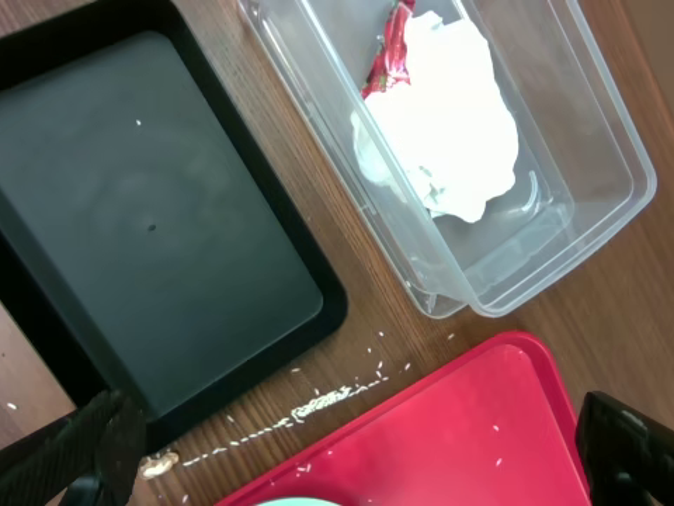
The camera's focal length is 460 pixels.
**Quick check: fingertips to the black tray at column 93, row 174, along the approach axis, how far? Measure in cm.**
24.2 cm ahead.

**image from the wrist: is it up or down to get on the red wrapper**
Move the hand up.

**You're trying to reach the red tray at column 466, row 442. Move left or right?**
Going by the photo, right.

**Tell me if the red wrapper is further right than the fingers.**
Yes.

**In image terms, is the black tray at column 93, row 174 left of the end effector?**
Yes.

